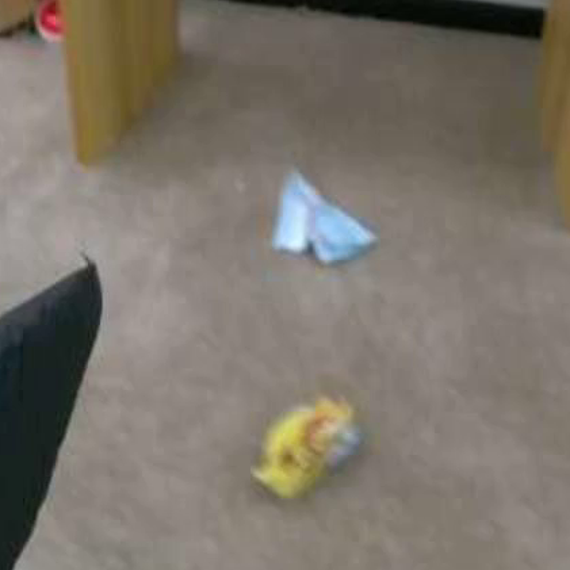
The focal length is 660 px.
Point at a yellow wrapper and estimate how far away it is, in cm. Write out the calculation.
Pixel: (308, 447)
Edges: (263, 486), (346, 402)
Size in pixels = √((346 - 263)² + (486 - 402)²) = 118 px
Physical size ≈ 10.6 cm
Depth = focal length · physical size / size in pixels = 660 · 10.6 / 118 = 59.3 cm
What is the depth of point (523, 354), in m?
0.70
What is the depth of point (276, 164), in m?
0.96
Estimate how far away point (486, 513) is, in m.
0.56
